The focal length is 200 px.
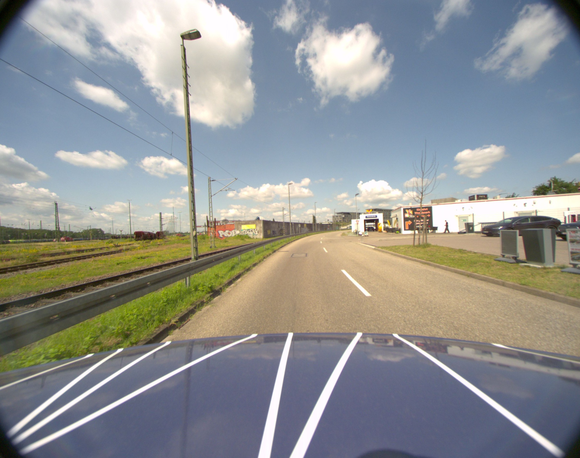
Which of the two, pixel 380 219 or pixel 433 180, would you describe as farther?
pixel 380 219

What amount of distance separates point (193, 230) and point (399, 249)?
12.4 m

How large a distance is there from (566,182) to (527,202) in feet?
140

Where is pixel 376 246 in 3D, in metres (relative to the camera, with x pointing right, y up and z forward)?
(7.43, -1.34, 17.75)

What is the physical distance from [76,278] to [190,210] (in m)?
6.03

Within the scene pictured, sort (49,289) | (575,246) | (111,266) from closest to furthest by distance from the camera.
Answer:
(575,246)
(49,289)
(111,266)

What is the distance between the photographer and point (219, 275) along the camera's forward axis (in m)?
7.02

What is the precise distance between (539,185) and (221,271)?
274ft

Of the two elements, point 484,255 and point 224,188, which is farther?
point 224,188

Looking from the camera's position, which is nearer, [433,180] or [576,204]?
[433,180]

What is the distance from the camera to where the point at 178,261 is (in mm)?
13861

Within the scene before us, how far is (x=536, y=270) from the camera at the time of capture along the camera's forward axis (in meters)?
6.14

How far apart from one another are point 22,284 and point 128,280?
371 cm

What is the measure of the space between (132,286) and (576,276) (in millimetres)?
13267

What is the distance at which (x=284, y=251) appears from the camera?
15695 mm

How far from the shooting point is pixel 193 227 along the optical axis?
8.90 m

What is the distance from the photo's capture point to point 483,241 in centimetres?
1586

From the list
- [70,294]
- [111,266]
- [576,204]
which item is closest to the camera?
[70,294]

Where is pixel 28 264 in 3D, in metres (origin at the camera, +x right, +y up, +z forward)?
(-21.09, -2.67, 16.37)

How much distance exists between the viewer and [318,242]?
85.5ft

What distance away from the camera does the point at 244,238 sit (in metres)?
37.5

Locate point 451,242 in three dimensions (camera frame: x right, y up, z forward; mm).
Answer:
(13050, -918, 16587)

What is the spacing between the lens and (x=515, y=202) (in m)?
27.8
